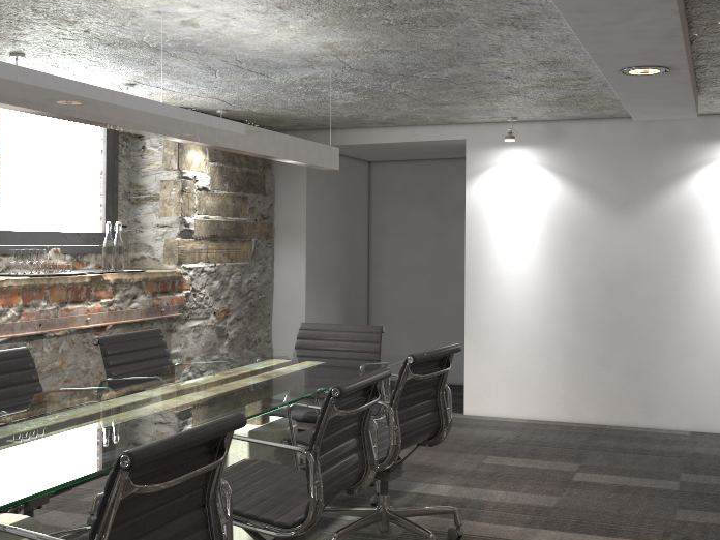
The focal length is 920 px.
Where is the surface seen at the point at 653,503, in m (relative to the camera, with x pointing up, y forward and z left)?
(-1.14, 4.49, -1.43)

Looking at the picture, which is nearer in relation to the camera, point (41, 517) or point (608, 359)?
point (41, 517)

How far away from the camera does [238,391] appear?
11.2 feet

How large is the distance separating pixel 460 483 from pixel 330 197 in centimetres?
338

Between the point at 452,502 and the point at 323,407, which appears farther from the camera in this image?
the point at 452,502

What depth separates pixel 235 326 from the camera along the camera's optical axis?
6.75 metres

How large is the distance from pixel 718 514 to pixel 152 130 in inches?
122

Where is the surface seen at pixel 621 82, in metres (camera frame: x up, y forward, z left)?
(0.87, 4.17, -1.21)

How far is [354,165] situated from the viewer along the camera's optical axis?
813 cm

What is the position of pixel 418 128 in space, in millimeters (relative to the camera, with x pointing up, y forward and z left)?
(1063, 6857, -440)

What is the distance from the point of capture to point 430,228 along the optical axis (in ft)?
27.1

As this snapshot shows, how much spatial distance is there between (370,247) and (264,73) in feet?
12.4

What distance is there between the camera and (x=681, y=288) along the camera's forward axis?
244 inches

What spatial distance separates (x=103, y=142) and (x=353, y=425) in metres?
3.52

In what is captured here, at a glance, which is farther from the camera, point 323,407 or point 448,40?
point 448,40

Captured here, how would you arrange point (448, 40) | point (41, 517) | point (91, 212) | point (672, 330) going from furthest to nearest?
point (672, 330)
point (91, 212)
point (41, 517)
point (448, 40)

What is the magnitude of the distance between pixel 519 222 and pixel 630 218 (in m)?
0.78

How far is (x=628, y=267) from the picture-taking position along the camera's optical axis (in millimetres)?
6320

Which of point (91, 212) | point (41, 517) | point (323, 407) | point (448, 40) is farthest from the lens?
point (91, 212)

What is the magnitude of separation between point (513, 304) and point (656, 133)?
1559 mm

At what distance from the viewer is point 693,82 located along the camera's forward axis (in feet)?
14.5

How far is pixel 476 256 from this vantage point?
6.72 meters

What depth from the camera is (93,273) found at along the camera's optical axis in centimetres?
540
